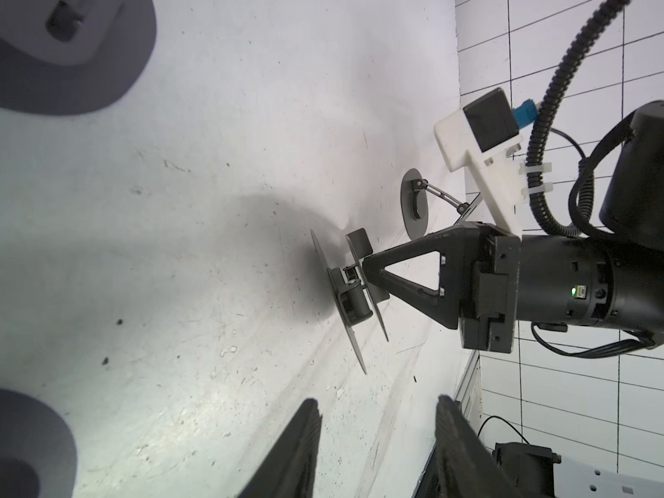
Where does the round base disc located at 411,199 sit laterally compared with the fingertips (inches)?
right 2.2

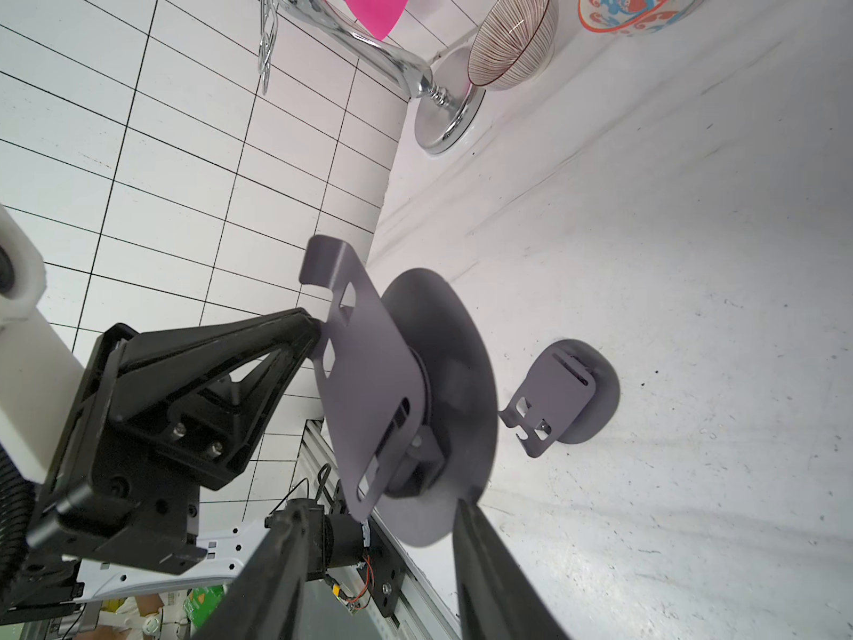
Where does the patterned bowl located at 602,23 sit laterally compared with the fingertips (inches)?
right 8.1

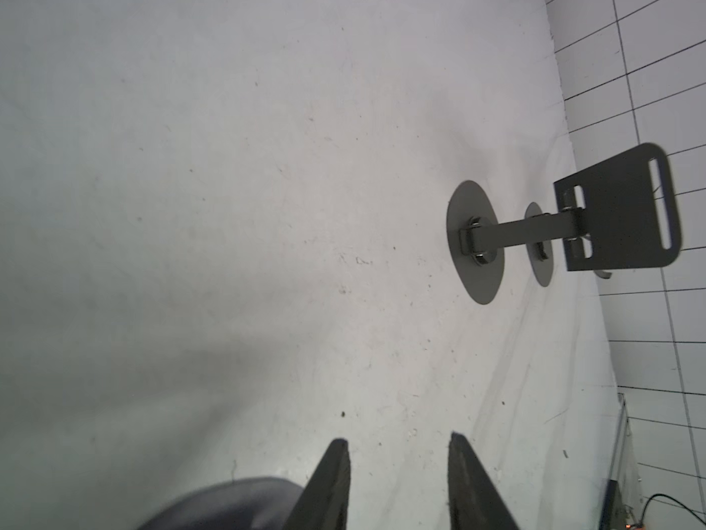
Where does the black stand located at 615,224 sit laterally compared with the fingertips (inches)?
right 5.0

